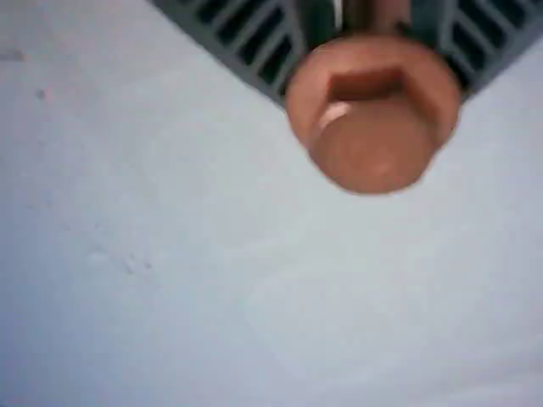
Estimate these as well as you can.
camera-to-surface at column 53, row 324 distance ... 19 cm
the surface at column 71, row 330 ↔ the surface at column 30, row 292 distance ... 3 cm
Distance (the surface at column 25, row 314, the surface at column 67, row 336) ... 2 cm
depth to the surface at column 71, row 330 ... 20 cm
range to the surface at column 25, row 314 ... 19 cm
